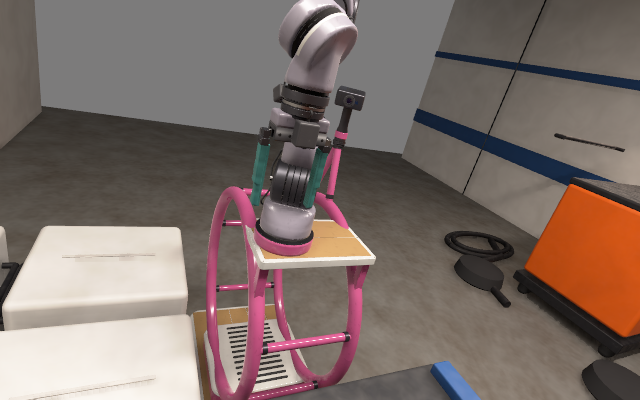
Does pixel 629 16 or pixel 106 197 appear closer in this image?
pixel 106 197

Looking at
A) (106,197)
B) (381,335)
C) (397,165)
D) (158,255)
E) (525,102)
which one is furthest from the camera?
(397,165)

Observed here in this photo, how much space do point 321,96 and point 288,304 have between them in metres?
2.021

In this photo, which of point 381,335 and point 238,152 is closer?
point 381,335

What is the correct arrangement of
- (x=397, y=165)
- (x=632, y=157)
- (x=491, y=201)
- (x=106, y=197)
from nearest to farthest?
1. (x=106, y=197)
2. (x=632, y=157)
3. (x=491, y=201)
4. (x=397, y=165)

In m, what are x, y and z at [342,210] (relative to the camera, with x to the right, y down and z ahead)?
(0.255, 0.119, 3.974)

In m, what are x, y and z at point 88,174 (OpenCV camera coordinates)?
(-2.187, -0.241, 3.312)

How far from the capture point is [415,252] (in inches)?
135.84

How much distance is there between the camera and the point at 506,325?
105.92 inches

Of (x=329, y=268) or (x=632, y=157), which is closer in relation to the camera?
(x=329, y=268)

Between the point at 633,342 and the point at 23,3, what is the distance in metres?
6.404

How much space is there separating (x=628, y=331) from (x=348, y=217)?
242.3cm

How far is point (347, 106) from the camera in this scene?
122.8cm

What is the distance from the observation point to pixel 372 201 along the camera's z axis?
4470 millimetres

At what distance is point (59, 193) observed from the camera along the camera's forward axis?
288.9 centimetres

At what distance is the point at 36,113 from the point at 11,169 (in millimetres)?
1768

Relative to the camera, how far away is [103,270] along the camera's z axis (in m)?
1.484

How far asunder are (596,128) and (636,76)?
620 mm

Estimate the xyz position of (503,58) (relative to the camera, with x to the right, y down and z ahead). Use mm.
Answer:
(2749, -2120, 5251)

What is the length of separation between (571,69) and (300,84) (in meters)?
5.265

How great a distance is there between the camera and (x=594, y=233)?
8.773 feet

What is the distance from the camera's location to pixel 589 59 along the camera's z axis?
166.13 inches

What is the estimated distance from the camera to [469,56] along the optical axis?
5784 mm
